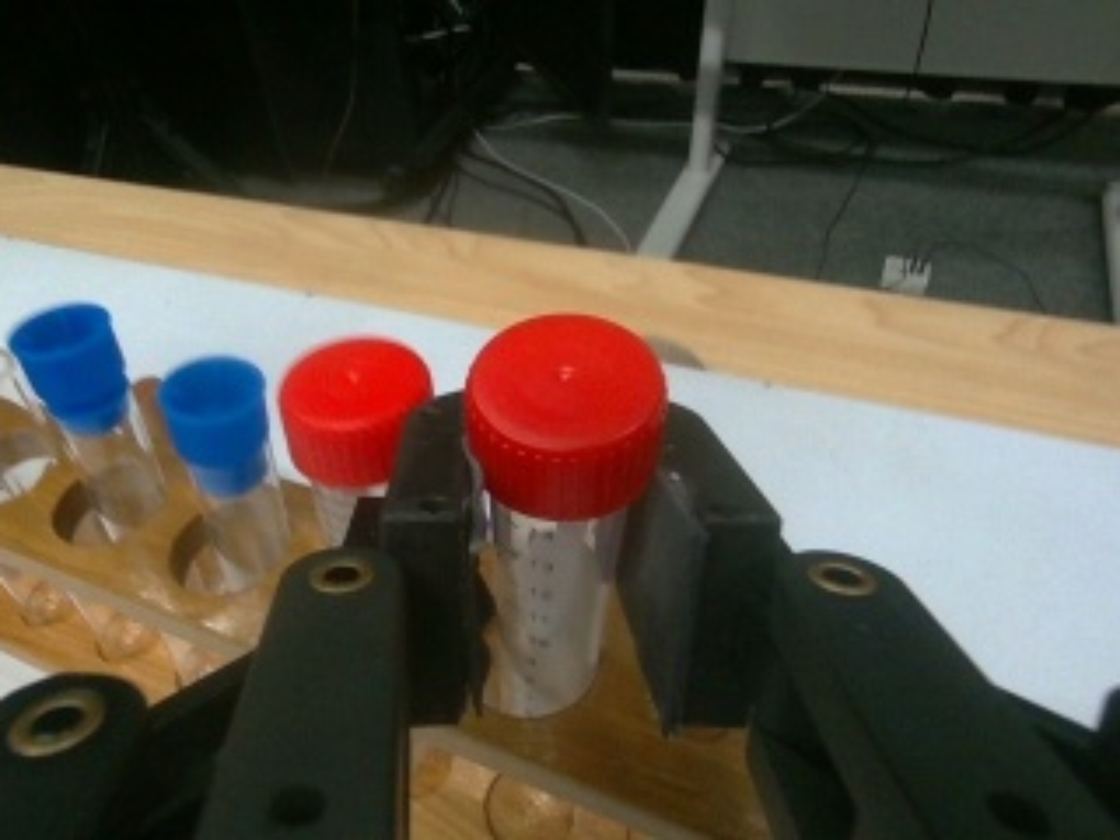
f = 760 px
> Camera distance of the red cap at pixel column 568, row 390 (inches)?
Approx. 3.0 in
> Planning a pinch grasp on the red cap at pixel column 568, row 390: how wide is it (inches)?
Approx. 0.8 in
